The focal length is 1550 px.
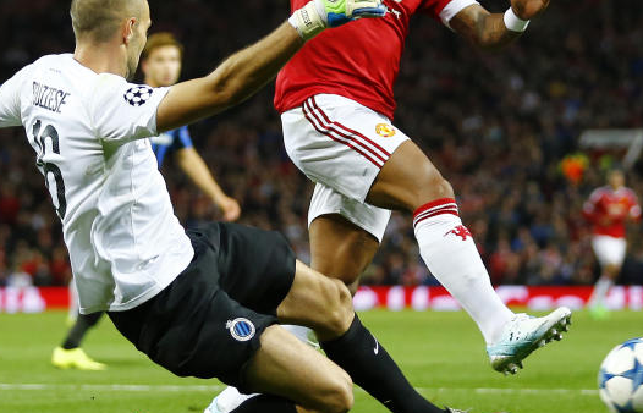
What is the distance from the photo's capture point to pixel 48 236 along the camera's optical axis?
28.4 m

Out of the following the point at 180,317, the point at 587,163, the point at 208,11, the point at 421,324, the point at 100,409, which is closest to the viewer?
the point at 180,317

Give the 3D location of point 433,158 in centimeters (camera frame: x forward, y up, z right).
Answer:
(3009, 94, 217)

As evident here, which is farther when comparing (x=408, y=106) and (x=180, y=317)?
(x=408, y=106)

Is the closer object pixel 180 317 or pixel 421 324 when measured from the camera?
pixel 180 317

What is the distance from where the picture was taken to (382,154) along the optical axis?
6.74 m

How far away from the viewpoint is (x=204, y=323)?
18.7 ft

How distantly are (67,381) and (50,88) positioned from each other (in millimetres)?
5390

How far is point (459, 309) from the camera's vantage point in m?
24.9

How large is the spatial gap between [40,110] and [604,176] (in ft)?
77.3

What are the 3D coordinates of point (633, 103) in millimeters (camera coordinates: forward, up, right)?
(30696, 2040, 6156)

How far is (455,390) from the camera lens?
32.2 ft

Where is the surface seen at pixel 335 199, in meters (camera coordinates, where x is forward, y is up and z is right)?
(7.15, 0.03, 0.06)

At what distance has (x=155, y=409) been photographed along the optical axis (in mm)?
8815

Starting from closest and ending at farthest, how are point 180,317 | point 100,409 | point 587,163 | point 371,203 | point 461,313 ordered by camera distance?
point 180,317 < point 371,203 < point 100,409 < point 461,313 < point 587,163

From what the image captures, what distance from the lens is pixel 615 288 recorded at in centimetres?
2556

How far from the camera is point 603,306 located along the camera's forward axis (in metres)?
22.6

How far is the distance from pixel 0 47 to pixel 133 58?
29.2 m

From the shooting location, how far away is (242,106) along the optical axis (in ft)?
106

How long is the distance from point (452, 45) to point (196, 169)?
2203cm

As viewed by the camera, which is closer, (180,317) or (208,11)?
(180,317)

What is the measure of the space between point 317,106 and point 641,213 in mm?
20826

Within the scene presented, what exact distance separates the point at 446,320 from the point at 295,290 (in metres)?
14.7
